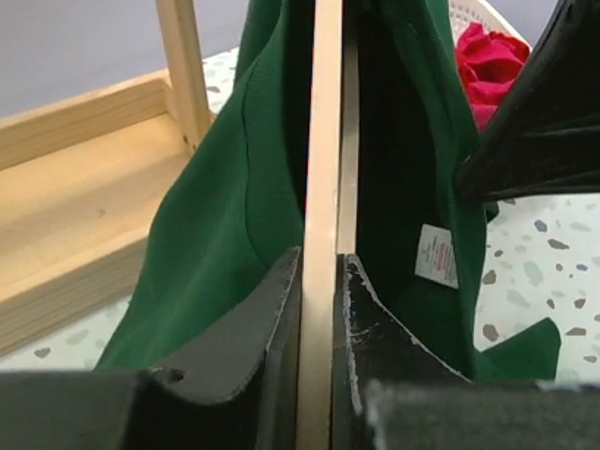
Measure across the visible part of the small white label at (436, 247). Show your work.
True size ≈ 2.5 cm
Endpoints: (436, 227), (436, 282)
Apparent size = 282 - 227 = 55 px
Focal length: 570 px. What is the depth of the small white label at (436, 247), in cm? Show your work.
Distance = focal length * true size / apparent size = 570 * 2.5 / 55 = 25.9 cm
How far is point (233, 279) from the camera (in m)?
0.23
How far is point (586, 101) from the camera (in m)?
0.17
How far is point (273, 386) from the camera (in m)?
0.09
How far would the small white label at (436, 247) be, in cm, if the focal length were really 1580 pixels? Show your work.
Distance = focal length * true size / apparent size = 1580 * 2.5 / 55 = 71.8 cm
